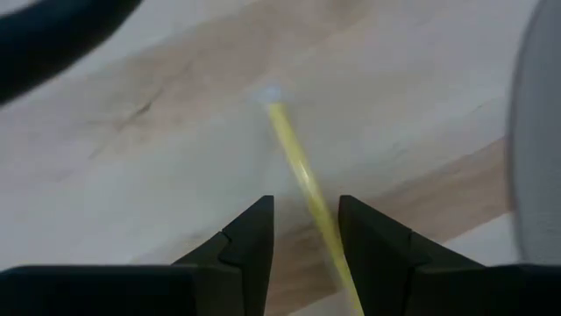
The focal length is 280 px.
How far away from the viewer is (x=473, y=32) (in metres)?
0.115

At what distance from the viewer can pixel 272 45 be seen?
0.383 ft

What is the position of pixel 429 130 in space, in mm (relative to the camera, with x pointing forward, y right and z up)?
(115, 60, 12)

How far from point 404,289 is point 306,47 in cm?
9.4

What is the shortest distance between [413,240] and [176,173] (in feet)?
0.295

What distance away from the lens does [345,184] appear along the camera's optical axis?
0.382 ft

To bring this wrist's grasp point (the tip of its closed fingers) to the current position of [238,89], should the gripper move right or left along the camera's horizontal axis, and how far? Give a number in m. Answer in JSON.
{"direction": "left", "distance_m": 0.028}

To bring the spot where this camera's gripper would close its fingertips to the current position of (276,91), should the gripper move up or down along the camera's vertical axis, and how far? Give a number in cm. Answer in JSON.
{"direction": "up", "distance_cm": 4.7}

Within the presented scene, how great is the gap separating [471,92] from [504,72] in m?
0.016

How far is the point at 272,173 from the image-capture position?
4.56 inches

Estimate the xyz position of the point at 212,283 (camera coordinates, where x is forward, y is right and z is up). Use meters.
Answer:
(0.041, -0.010, -0.018)

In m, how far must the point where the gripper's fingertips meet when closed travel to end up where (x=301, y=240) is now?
0.014

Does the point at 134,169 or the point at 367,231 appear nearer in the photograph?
the point at 367,231

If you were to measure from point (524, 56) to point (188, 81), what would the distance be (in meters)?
0.137

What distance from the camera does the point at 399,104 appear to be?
0.116 metres

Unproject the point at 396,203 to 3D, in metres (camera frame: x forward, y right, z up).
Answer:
(0.115, 0.047, -0.017)

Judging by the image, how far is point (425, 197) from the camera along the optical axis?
0.115 m

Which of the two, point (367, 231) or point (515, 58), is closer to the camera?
point (367, 231)

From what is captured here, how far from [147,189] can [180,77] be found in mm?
48

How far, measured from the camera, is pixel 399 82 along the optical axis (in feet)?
0.380

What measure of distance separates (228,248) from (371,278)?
0.041 metres

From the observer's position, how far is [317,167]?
11.7cm

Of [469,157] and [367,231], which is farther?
[469,157]

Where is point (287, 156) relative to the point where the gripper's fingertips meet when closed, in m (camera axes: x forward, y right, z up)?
(0.007, -0.008, 0.021)

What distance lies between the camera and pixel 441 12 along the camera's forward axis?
0.115 m
